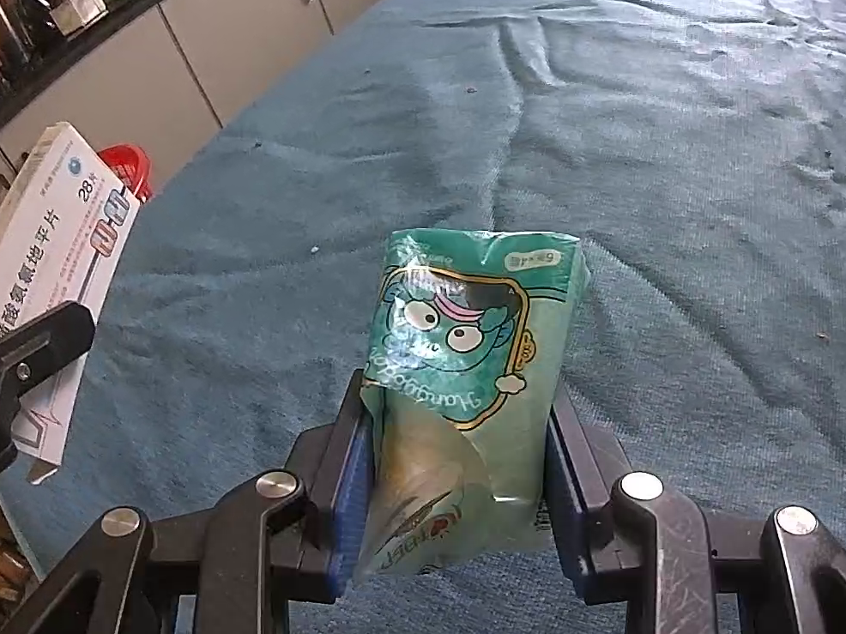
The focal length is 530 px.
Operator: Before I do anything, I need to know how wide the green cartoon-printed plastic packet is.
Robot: About 1.5 inches across.
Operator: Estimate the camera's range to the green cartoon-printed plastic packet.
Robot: The depth is 4.6 inches.
